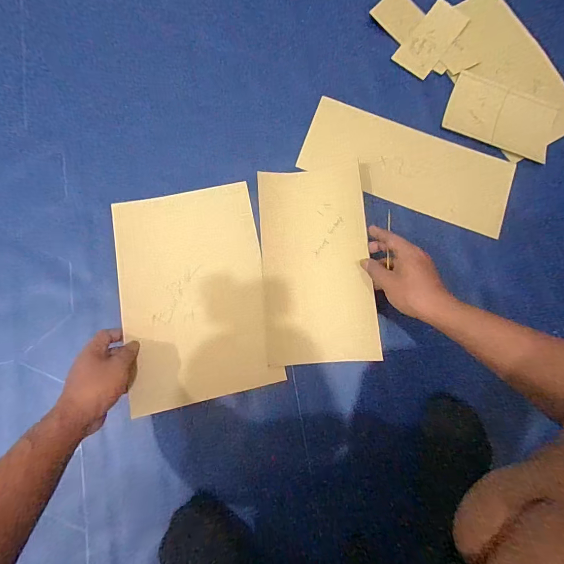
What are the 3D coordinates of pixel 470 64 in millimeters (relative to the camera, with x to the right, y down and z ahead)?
(328, -379, 581)

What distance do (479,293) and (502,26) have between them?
1.578 feet

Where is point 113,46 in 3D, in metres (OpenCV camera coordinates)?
(-0.307, -0.432, 0.625)

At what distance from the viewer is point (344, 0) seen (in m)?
0.596

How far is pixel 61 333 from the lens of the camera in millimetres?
537

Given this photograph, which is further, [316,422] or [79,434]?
[316,422]

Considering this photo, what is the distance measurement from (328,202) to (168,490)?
0.465m

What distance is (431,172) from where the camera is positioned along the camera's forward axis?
0.568 metres

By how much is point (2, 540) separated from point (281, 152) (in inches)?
24.61

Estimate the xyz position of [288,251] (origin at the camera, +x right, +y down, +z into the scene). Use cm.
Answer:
(1.1, -5.0, 55.5)

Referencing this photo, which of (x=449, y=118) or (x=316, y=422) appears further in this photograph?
(x=449, y=118)

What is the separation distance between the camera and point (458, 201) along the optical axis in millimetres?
568

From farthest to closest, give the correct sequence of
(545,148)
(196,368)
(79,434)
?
(545,148), (196,368), (79,434)

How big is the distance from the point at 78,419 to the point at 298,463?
0.934ft

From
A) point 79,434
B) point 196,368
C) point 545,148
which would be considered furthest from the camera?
point 545,148

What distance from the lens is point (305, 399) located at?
1.717 ft

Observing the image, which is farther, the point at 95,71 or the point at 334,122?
the point at 95,71

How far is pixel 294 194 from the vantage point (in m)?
0.551

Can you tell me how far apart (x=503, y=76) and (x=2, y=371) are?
91.0cm

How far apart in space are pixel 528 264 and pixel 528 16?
45.2 centimetres

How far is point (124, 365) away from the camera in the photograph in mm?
452

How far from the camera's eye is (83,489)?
1.691 feet

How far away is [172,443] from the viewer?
51.6 centimetres
